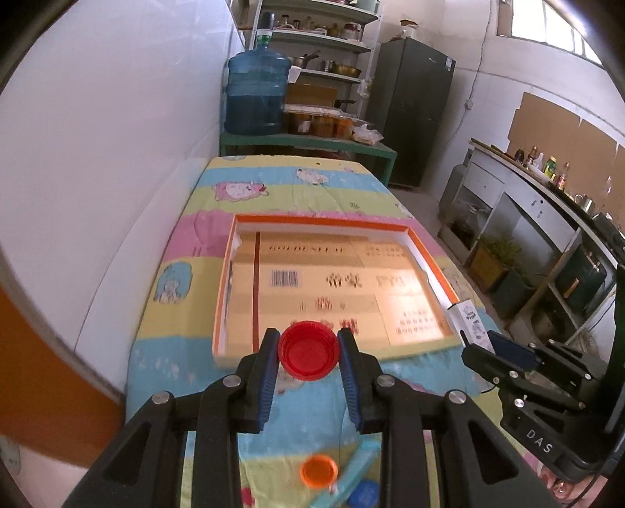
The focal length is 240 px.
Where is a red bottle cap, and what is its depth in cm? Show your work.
Position in the image: (309, 352)
Edges: (309, 320), (309, 381)
Size in pixels = 381 - 320 = 61 px
True size: about 3.0 cm
Distance from the camera = focal length * true size / size in pixels = 240 * 3.0 / 61 = 11.8 cm
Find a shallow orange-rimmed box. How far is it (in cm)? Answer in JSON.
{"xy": [324, 221], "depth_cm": 37.5}
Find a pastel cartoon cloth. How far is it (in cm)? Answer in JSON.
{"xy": [297, 184], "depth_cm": 53.4}
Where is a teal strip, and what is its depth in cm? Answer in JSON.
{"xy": [352, 473], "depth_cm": 13.9}
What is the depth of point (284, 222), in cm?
36.6
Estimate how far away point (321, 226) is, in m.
0.379
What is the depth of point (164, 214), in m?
0.326
